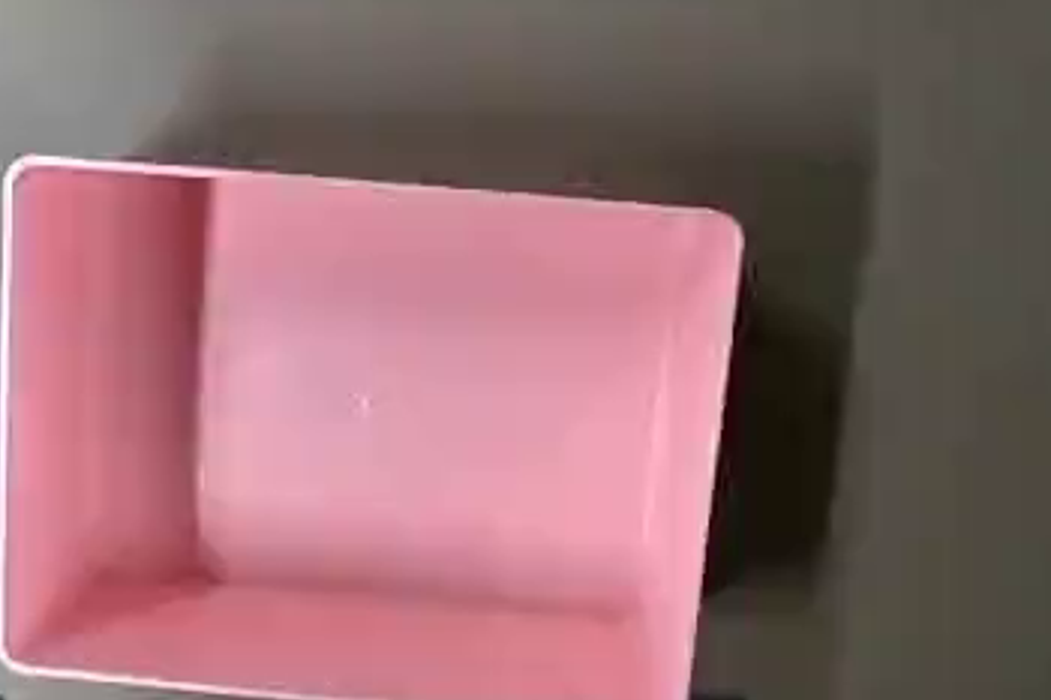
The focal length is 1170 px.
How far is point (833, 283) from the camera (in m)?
0.59
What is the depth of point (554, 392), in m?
0.61
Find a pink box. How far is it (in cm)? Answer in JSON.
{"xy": [358, 443], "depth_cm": 61.5}
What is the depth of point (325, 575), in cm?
62.7
